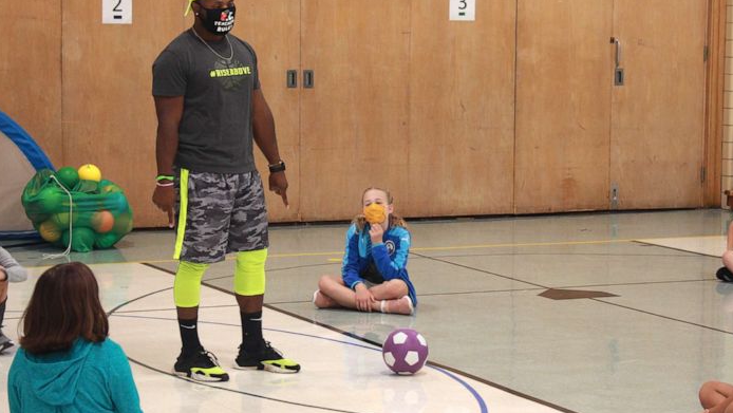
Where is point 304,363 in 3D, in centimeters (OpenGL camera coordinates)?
(-32, -81, -665)

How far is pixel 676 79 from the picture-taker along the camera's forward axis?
13770mm

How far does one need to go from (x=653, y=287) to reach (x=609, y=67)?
4.80m

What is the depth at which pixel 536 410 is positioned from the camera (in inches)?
229

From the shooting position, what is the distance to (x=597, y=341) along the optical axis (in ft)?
24.1

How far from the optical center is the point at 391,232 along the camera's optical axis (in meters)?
7.99

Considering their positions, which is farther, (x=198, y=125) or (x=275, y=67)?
(x=275, y=67)

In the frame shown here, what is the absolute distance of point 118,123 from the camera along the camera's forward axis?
1176 centimetres

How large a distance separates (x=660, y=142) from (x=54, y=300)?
10919 mm

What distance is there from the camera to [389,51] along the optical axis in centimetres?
1263

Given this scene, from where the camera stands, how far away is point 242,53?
251 inches

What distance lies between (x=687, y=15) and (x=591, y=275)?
5.07 meters

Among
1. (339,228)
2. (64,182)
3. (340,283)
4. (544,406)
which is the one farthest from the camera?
(339,228)

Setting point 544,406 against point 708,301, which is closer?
point 544,406

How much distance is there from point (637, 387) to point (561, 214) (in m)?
7.30

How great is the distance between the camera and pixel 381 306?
26.3 feet

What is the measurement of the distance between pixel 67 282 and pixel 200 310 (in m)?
4.47

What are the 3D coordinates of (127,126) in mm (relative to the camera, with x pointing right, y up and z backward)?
(-2183, 732, -11789)

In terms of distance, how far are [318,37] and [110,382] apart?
29.1 ft

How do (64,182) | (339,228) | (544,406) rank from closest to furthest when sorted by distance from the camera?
(544,406)
(64,182)
(339,228)

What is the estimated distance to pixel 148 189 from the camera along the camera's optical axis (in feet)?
39.2

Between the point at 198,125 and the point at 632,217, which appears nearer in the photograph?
the point at 198,125

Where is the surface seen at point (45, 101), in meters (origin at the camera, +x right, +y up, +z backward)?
(-2.87, 0.93, -11.53)
